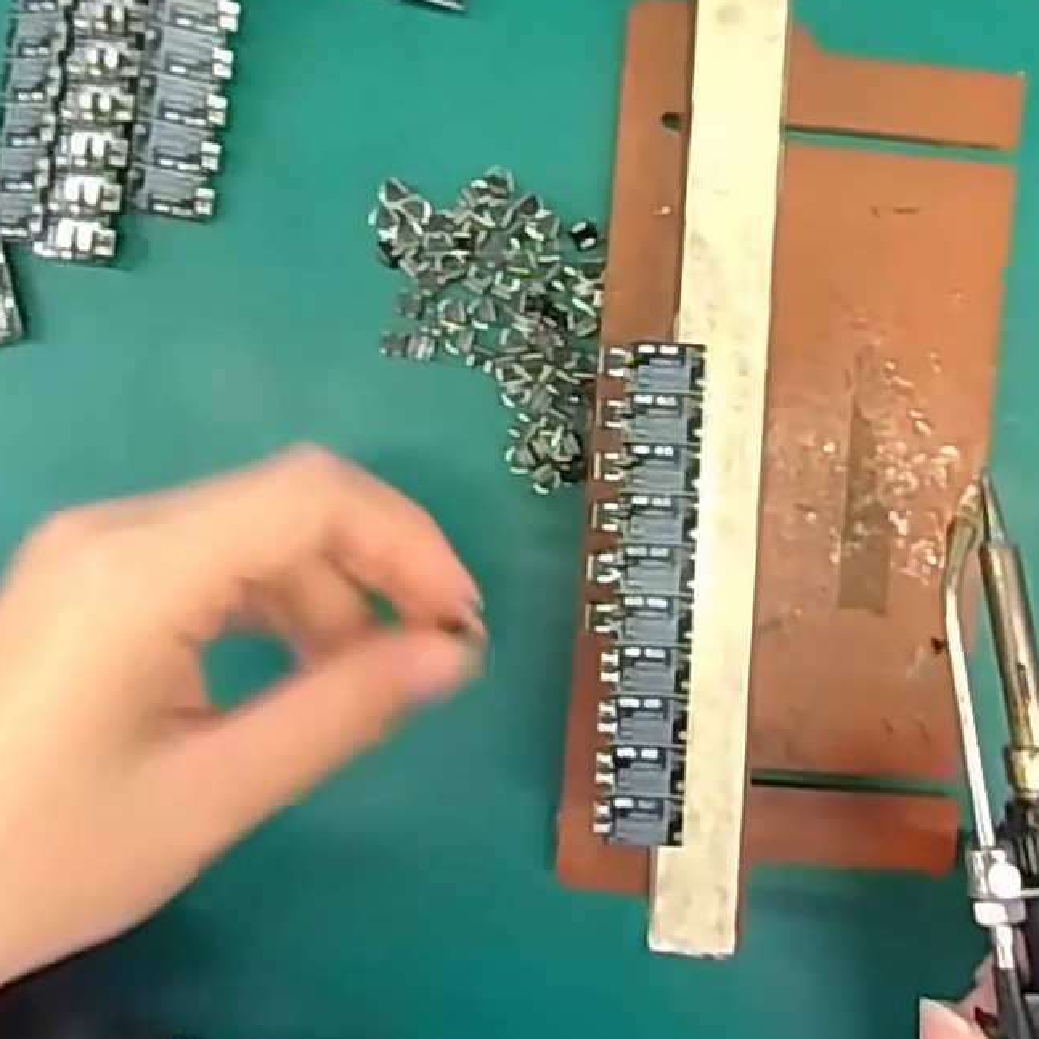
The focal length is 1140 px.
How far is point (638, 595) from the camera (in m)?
0.247
